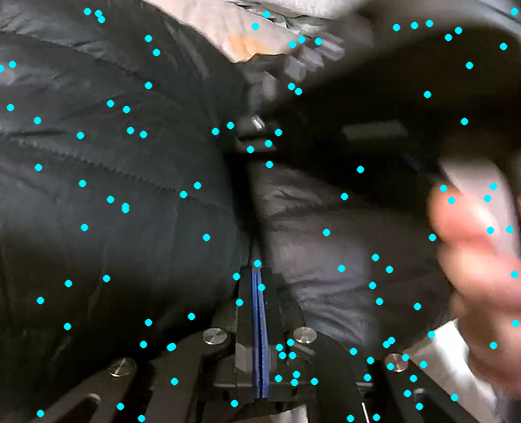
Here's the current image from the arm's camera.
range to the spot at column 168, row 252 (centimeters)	8.7
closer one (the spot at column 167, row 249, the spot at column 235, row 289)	spot at column 167, row 249
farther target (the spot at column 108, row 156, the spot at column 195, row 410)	spot at column 108, row 156
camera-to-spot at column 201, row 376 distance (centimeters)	6.8
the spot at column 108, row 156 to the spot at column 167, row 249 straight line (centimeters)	3.3
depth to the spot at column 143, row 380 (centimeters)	6.7
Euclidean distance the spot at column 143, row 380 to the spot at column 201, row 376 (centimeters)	1.7
